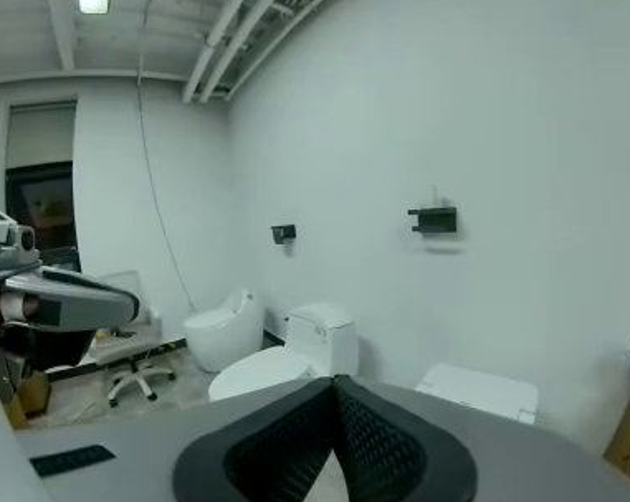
Which is nearer to us in this shot, the point at 161,161 or the point at 450,182? Format: JSON
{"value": "point at 450,182"}
Estimate the real-world distance between the point at 450,182 and the point at 167,263. Report lengths in m. Format: JSON
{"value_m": 2.36}
How far does the camera sit from the point at 167,263? Report lengths in m. Format: JSON
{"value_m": 2.20}
Would you say the point at 245,161 sits under 1 metre away from the camera? Format: JSON
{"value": false}
